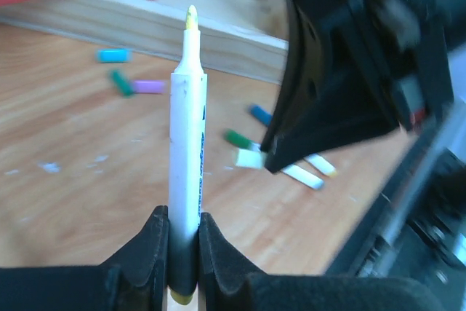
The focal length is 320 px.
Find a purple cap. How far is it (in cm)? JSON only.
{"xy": [145, 87], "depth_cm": 31.5}
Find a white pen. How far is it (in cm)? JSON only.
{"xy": [188, 76], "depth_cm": 9.9}
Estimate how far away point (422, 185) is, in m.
0.426
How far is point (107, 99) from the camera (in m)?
0.302
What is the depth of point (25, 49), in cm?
29.2
